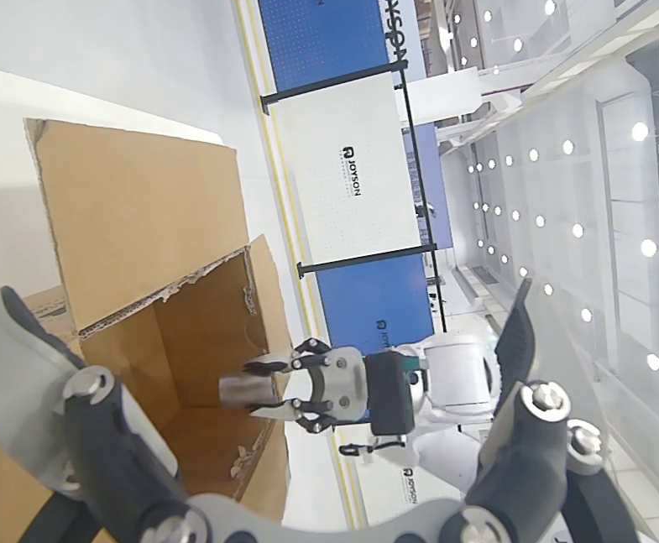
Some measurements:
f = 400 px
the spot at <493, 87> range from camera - 5.5 meters.
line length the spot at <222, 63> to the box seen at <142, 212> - 2.7 meters.
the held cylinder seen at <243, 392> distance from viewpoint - 0.4 meters.
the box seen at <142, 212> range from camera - 0.3 meters.
